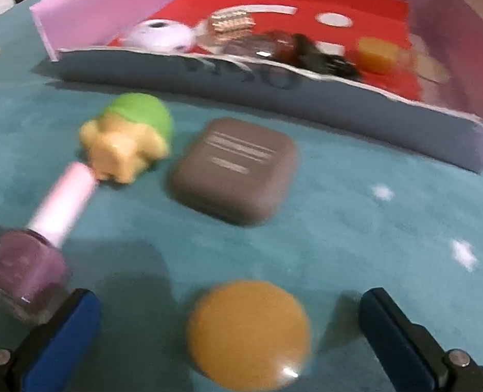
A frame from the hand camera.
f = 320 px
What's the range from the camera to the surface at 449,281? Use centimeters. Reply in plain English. The surface at 449,281 lies at roughly 11.6 centimeters from the camera.
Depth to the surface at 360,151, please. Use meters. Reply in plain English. The surface at 360,151 appears at a camera distance of 0.161 meters.
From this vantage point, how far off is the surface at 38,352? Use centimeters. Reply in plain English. Measured from the camera, the surface at 38,352 is 6.4 centimeters away.
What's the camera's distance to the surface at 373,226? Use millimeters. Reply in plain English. The depth of the surface at 373,226 is 134 millimeters.
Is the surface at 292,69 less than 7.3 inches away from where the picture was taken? yep
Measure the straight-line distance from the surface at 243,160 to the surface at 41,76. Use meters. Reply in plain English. The surface at 41,76 lies at a distance from the surface at 243,160 of about 0.216 meters.
